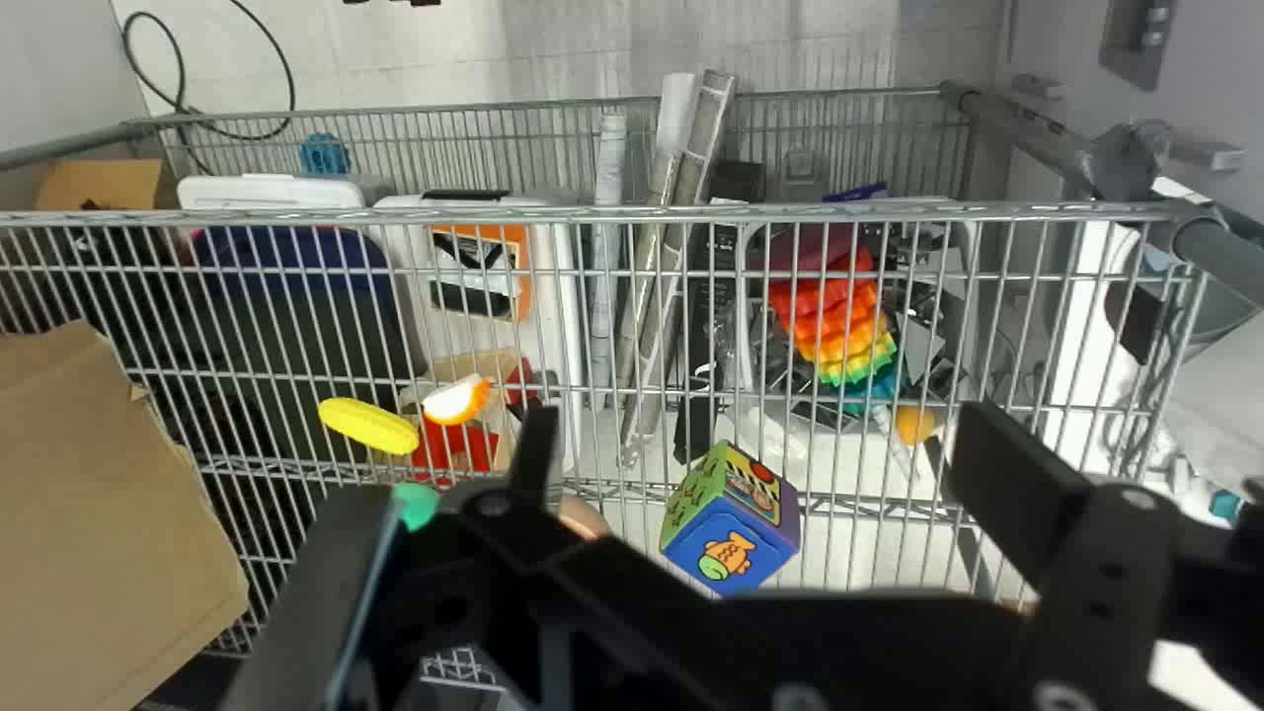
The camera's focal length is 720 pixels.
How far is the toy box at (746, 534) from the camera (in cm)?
53.3
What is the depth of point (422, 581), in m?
0.109
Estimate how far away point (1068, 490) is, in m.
0.125
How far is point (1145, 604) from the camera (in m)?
0.085
